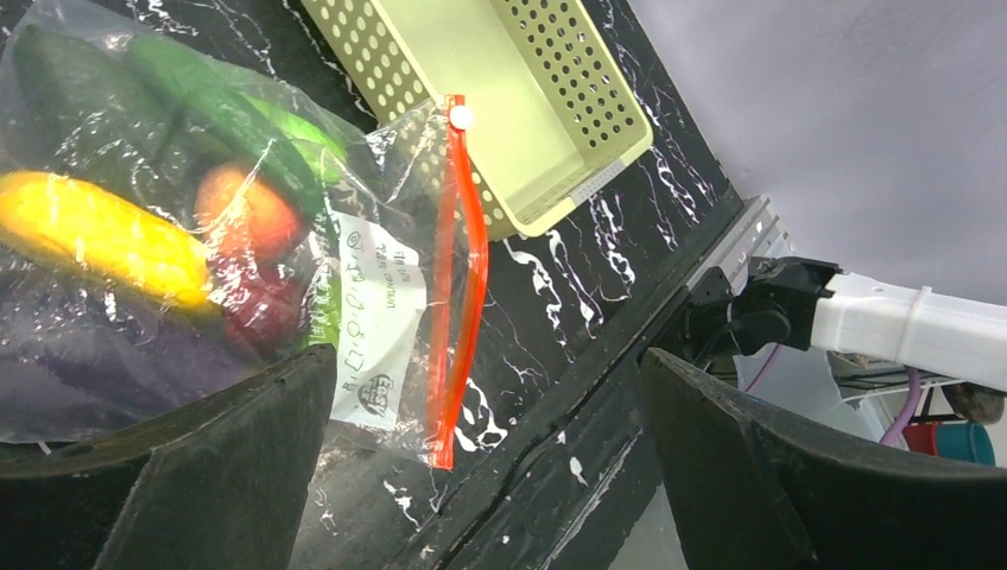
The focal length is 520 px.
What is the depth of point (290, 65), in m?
0.38
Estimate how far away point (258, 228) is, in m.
0.28
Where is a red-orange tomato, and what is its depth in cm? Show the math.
Location: (246, 219)
Edge pixels: (203, 179), (279, 256)
Size in the image = sqrt((279 - 203)**2 + (256 - 179)**2) = 108 px
Real size ~ 5.7 cm
Depth = focal length * real size / size in the image = 520 * 5.7 / 108 = 27.4 cm
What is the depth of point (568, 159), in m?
0.52
